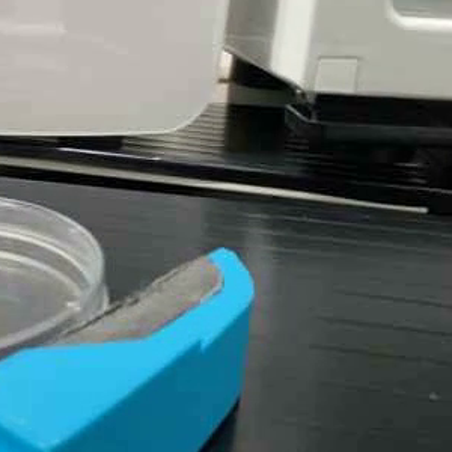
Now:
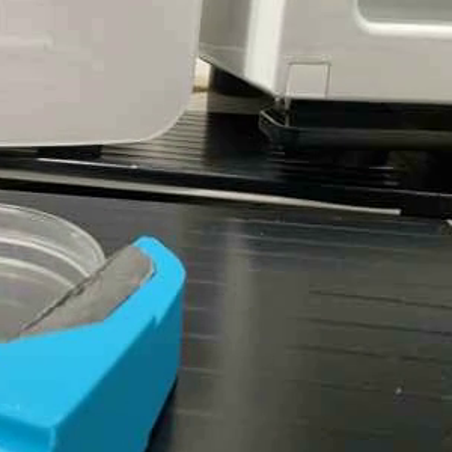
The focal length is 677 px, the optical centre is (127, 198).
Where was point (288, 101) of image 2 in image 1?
[313, 95]
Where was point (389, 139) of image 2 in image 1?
[417, 136]
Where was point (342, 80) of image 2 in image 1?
[372, 76]
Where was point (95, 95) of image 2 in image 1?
[118, 86]
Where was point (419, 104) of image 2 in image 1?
[449, 101]
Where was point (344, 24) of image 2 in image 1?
[376, 19]
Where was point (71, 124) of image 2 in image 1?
[93, 115]
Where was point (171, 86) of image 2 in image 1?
[194, 78]
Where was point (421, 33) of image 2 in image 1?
out of view
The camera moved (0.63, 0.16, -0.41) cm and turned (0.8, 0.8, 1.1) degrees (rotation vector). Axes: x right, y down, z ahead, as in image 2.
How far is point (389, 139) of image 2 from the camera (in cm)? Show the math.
In image 1: (417, 136)
Lens distortion: small
With the camera's turn undone = (417, 136) rotated by (-0.8, -0.8, -1.1) degrees = (404, 140)
Disparity in x = 404 - 389 = 15 px
Pixels from centre = 404 - 127 = 277 px
Depth = (focal length · move right - pixels from centre · move ahead) / disparity = (677 · 0.63 - 277 · (-0.41)) / 15 = (426.51 - (-113.57)) / 15 = 540.08 / 15 = 36.0 cm
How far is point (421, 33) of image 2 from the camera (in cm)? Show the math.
In image 1: out of view, so can't triangulate
Depth by eye ≈ 34.7 cm
